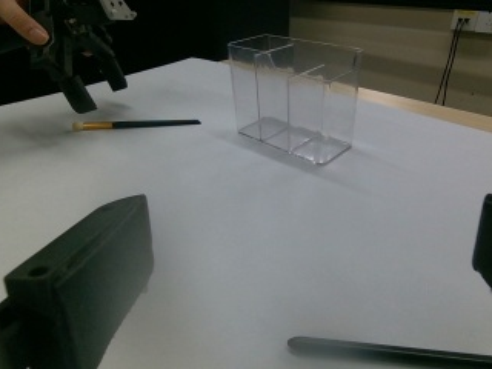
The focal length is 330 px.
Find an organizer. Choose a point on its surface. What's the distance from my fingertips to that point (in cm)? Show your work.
Where the fingertips would meet: at (307, 209), depth ≈ 11.2 cm
Organizer: at (294, 96), depth ≈ 30.9 cm
Forward = object depth − fingertip depth = 30.9 − 11.2 = 19.7 cm
Right of the fingertips ≈ 0.4 cm
Down from the fingertips ≈ -9.0 cm
Total distance = √(forward² + right² + down²) = √(19.7² + 0.4² + (-9.0)²) = 21.7 cm
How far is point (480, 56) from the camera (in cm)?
128.5
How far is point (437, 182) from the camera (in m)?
0.300
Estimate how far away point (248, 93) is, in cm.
35.0
